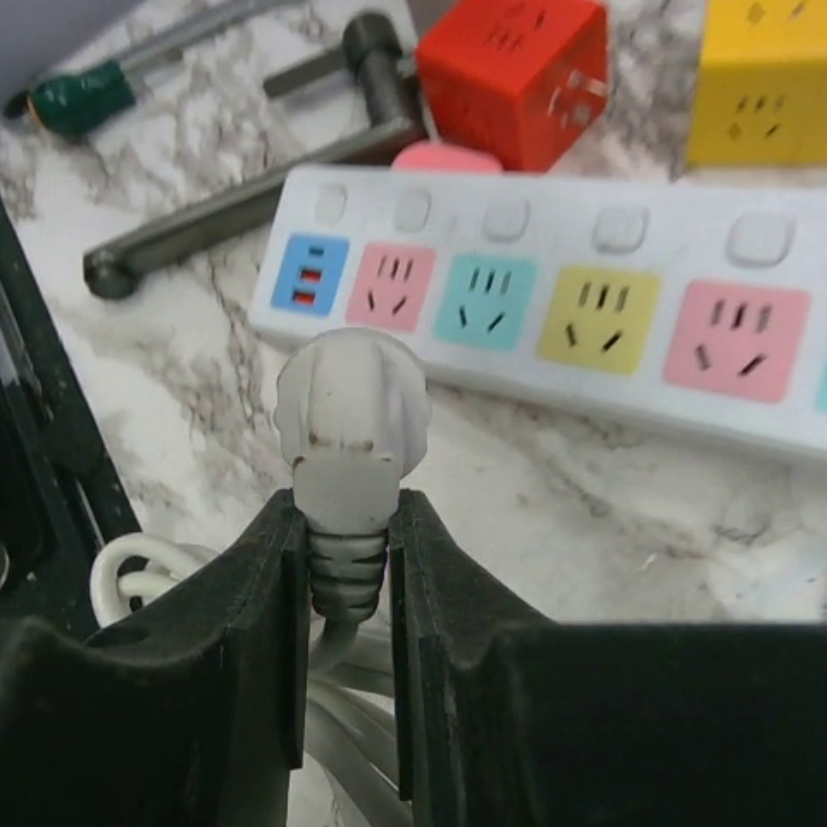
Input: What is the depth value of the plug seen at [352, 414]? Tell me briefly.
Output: I'd say 12.5 cm.
